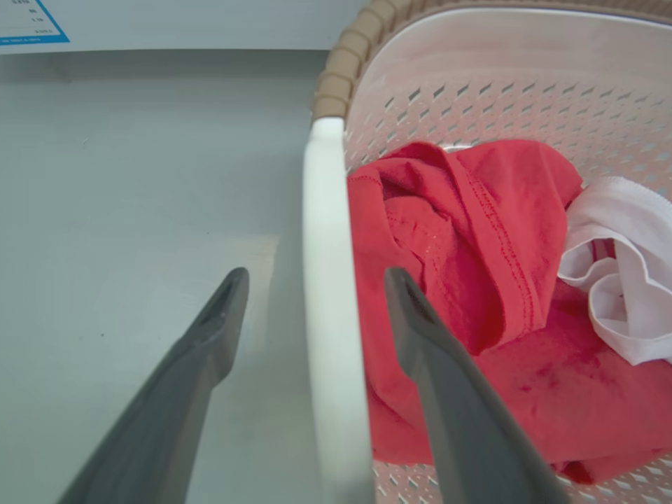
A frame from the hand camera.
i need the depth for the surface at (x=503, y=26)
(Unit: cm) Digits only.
13.7

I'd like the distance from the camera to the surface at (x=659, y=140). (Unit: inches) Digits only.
8.4

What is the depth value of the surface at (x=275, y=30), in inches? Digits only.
8.4

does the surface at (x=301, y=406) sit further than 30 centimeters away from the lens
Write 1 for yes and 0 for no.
0

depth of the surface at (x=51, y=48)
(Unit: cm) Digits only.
20.3

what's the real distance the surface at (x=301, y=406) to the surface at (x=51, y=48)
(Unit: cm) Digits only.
28.1

